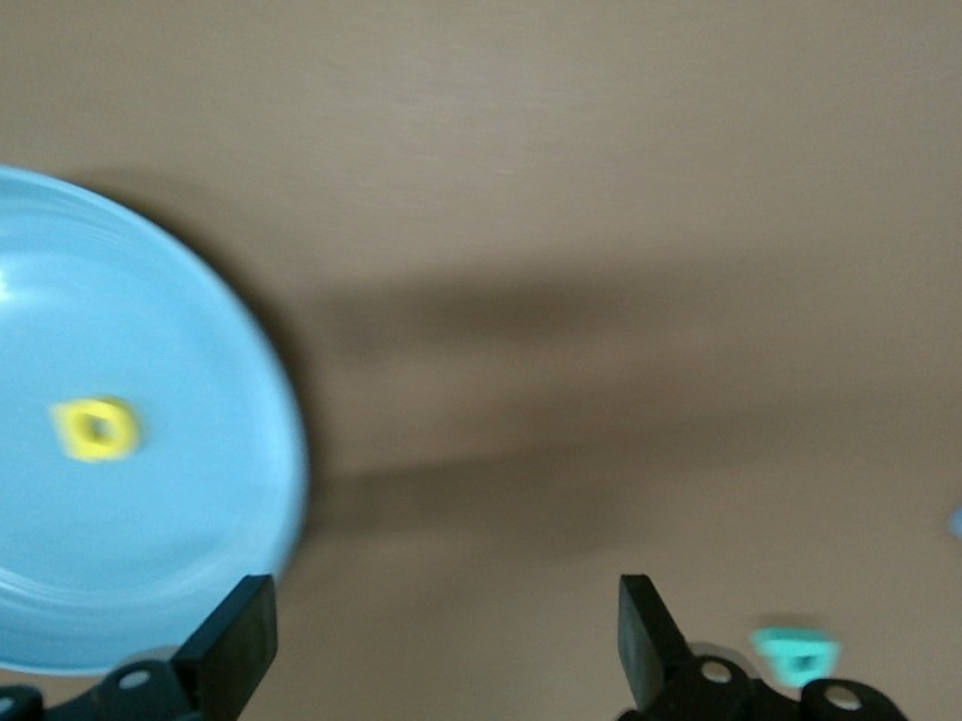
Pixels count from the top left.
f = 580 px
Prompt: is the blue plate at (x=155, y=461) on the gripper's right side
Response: No.

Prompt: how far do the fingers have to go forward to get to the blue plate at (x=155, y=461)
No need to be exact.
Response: 7 cm along the approach axis.

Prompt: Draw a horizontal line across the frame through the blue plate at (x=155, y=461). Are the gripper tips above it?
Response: No.

